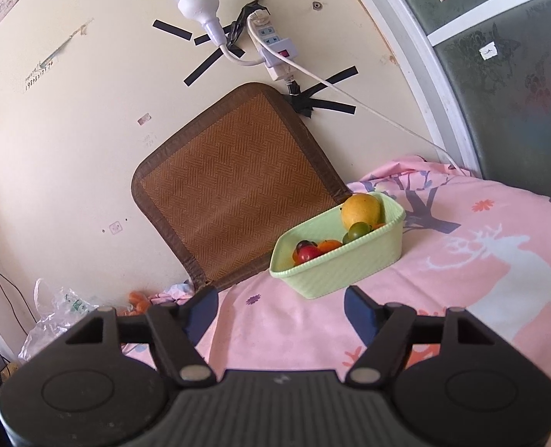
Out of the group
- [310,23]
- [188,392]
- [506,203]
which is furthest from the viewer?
[310,23]

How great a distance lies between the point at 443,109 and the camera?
0.505m

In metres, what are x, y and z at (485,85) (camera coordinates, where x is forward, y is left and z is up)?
(0.338, -0.345, 0.228)

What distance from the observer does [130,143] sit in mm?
570

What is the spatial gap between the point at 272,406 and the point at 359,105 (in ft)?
2.028

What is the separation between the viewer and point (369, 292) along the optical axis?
0.288 metres

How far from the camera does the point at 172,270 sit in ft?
2.125

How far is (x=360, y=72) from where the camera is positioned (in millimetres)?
544

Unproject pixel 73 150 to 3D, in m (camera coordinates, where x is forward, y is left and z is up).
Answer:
(0.565, 0.497, 0.179)

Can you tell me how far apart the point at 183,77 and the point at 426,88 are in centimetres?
52.1

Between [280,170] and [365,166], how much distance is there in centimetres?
18.6

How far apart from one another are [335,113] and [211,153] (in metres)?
0.270

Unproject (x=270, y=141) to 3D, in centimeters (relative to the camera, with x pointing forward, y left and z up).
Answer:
(55.7, 1.1, 16.4)

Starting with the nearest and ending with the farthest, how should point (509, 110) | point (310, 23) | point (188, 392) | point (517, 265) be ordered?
point (188, 392)
point (517, 265)
point (509, 110)
point (310, 23)

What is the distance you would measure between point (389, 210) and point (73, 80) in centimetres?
75.8

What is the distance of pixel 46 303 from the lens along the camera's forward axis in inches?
20.20

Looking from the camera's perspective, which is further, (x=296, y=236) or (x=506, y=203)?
(x=296, y=236)

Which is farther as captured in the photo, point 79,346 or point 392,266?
point 392,266

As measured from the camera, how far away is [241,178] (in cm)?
57.7

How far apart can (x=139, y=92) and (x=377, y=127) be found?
53.3cm

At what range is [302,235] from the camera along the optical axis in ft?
1.532

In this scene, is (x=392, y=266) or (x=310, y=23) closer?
(x=392, y=266)

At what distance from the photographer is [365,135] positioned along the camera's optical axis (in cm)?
57.8
